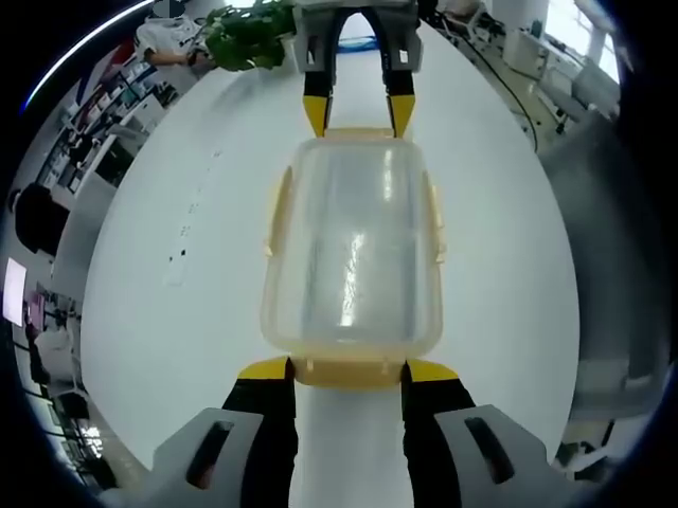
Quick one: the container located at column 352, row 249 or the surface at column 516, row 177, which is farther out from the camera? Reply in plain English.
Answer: As for the surface at column 516, row 177 and the container located at column 352, row 249, the farther away is the surface at column 516, row 177.
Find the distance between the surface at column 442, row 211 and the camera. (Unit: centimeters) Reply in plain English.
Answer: The camera is separated from the surface at column 442, row 211 by 25.0 centimetres.
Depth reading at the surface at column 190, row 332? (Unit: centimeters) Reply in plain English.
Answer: The surface at column 190, row 332 lies at roughly 23.8 centimetres from the camera.
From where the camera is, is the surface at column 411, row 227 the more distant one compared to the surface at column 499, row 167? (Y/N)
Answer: N
